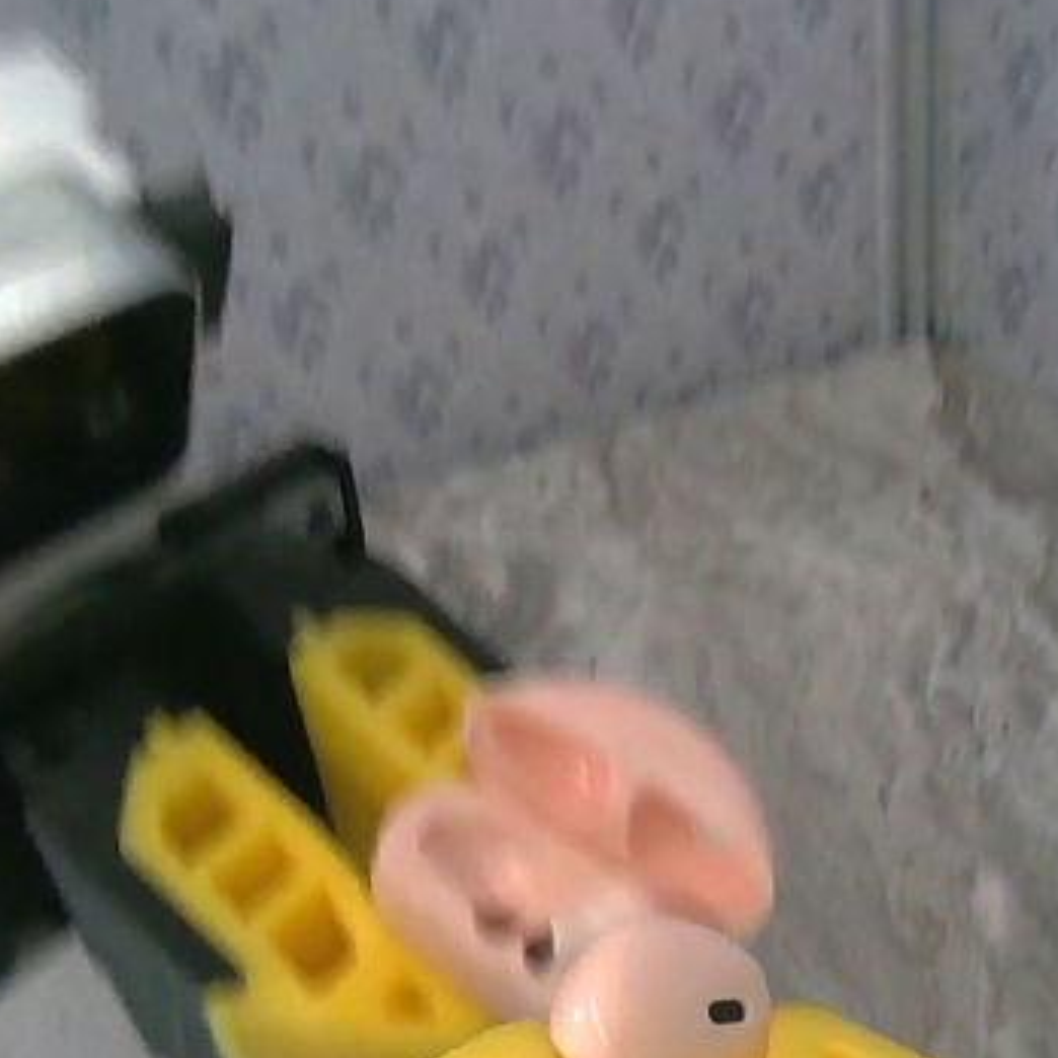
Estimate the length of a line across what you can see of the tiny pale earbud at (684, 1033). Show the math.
Real size ≈ 1.6 cm
Edges: (553, 1001), (765, 1054)
Apparent size = √((765 - 553)² + (1054 - 1001)²) = 219 px
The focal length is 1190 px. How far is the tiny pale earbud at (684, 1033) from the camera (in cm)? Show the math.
Distance = focal length × real size / apparent size = 1190 × 1.6 / 219 = 8.7 cm
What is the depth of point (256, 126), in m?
0.64
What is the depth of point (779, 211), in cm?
78.5
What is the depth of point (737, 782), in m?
0.15
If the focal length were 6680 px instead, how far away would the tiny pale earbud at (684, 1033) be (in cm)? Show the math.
Distance = focal length × real size / apparent size = 6680 × 1.6 / 219 = 48.8 cm
